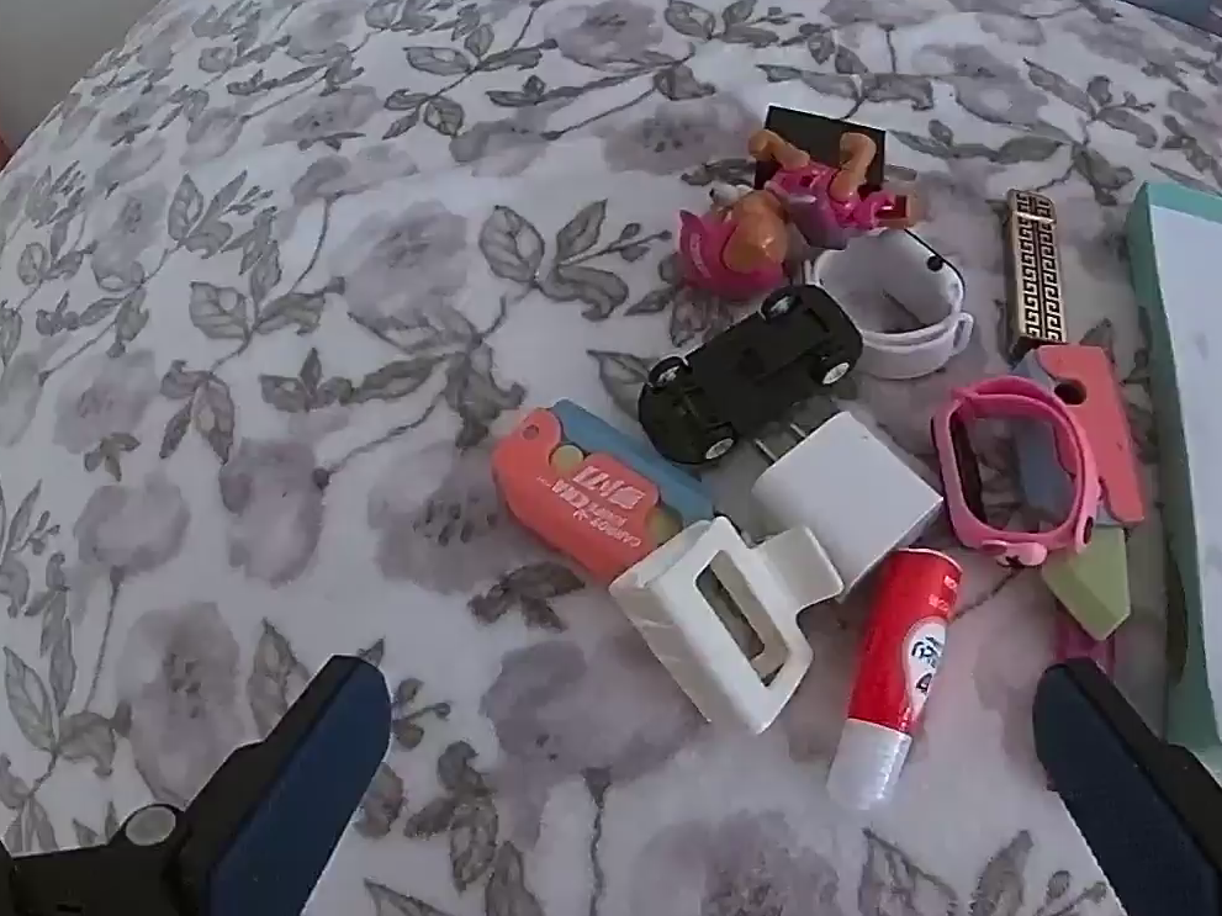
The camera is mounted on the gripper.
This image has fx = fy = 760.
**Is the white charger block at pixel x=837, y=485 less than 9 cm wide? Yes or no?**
yes

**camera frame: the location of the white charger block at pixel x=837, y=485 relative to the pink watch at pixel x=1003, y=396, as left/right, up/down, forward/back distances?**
left 5.7 cm, down 2.7 cm, back 1.2 cm

